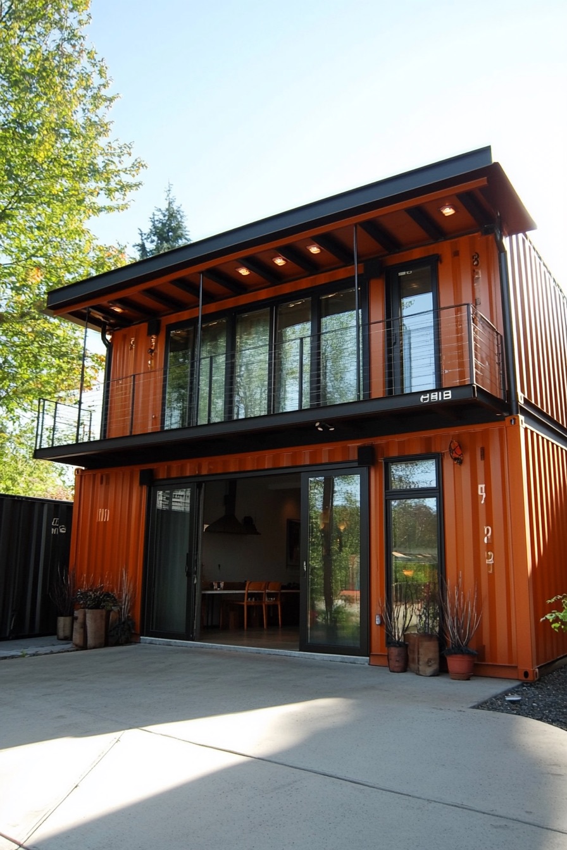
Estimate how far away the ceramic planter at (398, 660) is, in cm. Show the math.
Opposite edges: (397, 645), (397, 673)
Real size ≈ 30.6 cm
Size in the image = 673 − 645 = 28 px
Focal length ≈ 680 px
Distance = focal length × real size / size in the image = 680 × 30.6 / 28 = 743.1 cm
